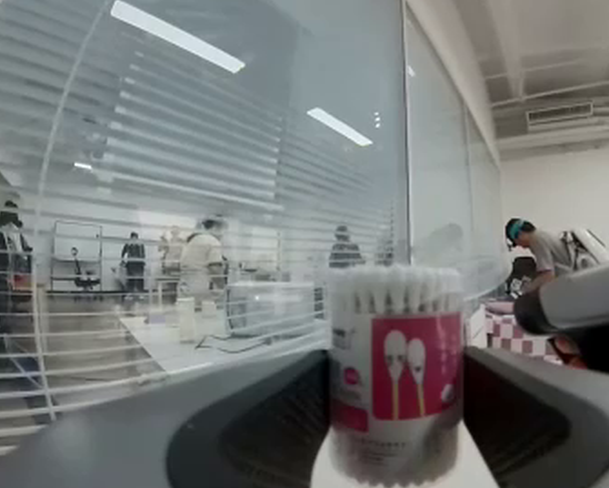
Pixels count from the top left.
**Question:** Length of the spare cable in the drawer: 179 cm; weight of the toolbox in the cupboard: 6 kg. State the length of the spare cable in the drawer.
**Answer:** 179 cm

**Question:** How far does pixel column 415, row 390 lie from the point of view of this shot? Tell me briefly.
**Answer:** Maybe 71 mm.

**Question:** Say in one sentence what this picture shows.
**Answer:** A gripper holds a clear tub of cotton swabs in front of a glass partition with blinds, with people working in the rooms around it.

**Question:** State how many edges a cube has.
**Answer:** 12 edges

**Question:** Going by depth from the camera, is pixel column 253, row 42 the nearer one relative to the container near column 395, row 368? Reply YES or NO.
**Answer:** NO

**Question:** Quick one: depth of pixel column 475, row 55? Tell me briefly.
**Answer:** About 2129 mm.

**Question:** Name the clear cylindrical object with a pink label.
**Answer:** A container of cotton swabs

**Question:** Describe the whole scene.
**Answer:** A round tub with a pink label is held between dark gripper fingers in the foreground. Behind it is a large glass partition with horizontal blinds, through which several people and a white table can be seen. On the right, a person wearing something teal on their head leans forward near a pink and white checkered surface.

